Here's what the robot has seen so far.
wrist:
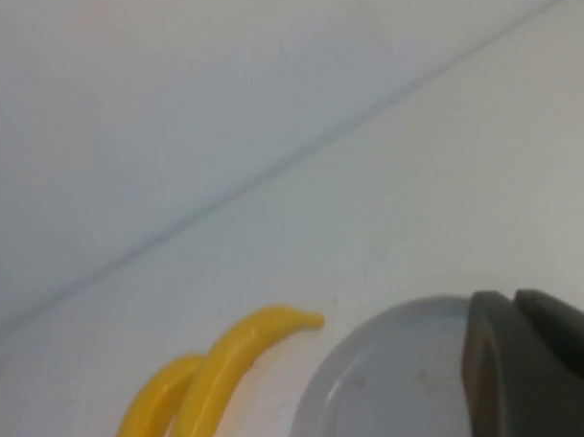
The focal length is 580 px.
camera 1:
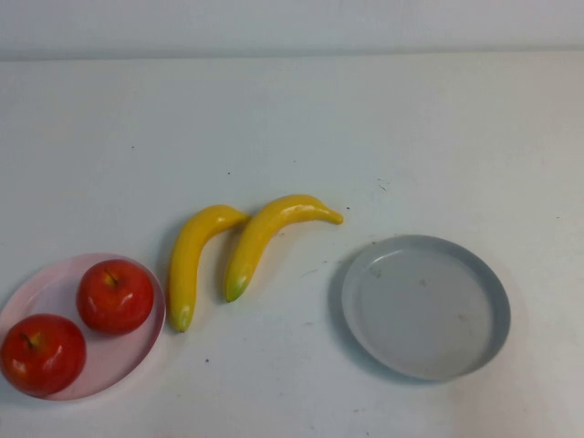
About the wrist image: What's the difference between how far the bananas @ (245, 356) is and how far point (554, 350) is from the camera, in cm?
43.8 centimetres

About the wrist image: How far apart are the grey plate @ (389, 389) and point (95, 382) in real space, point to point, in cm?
47.1 centimetres

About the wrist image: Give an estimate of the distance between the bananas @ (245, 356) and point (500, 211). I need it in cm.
25.8 centimetres

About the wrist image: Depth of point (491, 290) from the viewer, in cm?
43.7 centimetres

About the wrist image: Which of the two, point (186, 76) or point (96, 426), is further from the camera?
Point (186, 76)

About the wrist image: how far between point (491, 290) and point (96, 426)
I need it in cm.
47.5 centimetres

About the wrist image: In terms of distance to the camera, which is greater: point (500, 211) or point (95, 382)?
Point (95, 382)

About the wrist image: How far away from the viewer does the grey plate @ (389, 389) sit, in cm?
42.5 centimetres

